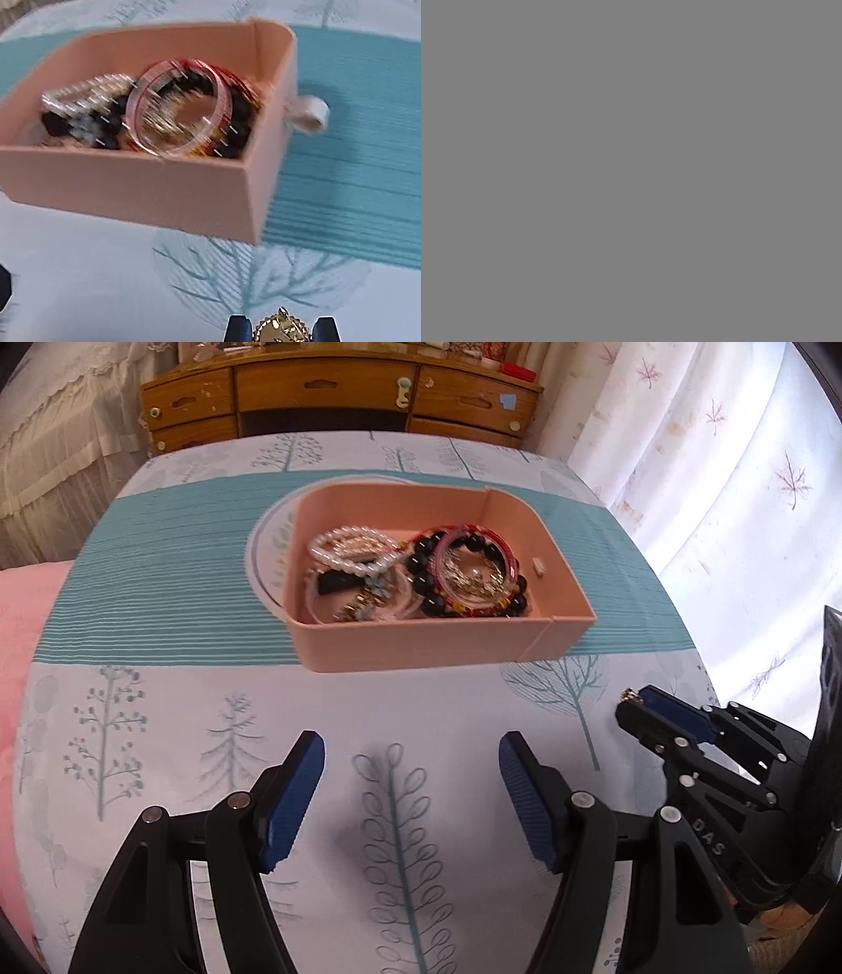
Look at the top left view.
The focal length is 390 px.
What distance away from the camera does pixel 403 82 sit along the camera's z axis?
22.7cm

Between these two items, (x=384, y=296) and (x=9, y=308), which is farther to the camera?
(x=9, y=308)

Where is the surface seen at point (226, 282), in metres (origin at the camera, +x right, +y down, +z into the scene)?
(0.006, 0.042, 0.145)

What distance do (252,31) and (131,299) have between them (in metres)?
0.167

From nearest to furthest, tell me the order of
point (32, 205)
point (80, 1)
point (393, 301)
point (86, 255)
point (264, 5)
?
point (393, 301) → point (86, 255) → point (32, 205) → point (264, 5) → point (80, 1)

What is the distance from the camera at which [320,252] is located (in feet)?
0.485

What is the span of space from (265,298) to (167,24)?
0.187 m

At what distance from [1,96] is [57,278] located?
22.4 cm

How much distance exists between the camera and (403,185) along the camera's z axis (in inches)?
6.51

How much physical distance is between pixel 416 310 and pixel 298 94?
147 millimetres

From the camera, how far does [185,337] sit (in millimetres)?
132

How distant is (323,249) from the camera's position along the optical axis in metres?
0.148

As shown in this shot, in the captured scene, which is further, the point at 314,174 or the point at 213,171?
the point at 314,174

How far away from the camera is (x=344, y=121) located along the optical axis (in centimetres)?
20.4

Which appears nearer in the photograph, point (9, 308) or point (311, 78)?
point (9, 308)

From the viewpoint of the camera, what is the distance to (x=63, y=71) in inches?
10.41

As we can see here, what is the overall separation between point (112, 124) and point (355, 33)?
0.201 meters

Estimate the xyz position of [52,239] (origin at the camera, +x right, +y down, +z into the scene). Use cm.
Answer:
(-7.8, 3.0, 17.9)

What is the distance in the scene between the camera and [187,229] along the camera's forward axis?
0.543ft

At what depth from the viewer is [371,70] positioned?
24.1 cm

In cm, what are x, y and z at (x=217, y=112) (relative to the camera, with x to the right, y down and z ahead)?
(0.3, -2.8, 18.2)

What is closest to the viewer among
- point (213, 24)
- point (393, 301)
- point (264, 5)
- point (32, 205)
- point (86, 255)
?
point (393, 301)

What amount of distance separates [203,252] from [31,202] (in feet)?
0.342
